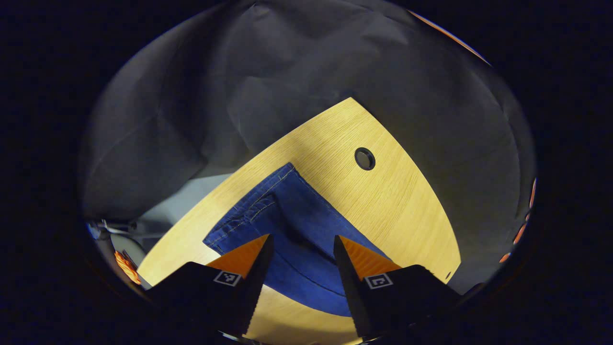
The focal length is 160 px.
straight-line distance the spot at pixel [424, 99] to the spot at pixel [195, 101] (inches)	28.1
camera range to the spot at pixel [424, 99] (inches)	8.4
the spot at pixel [363, 231] camera depth (inches)	11.7
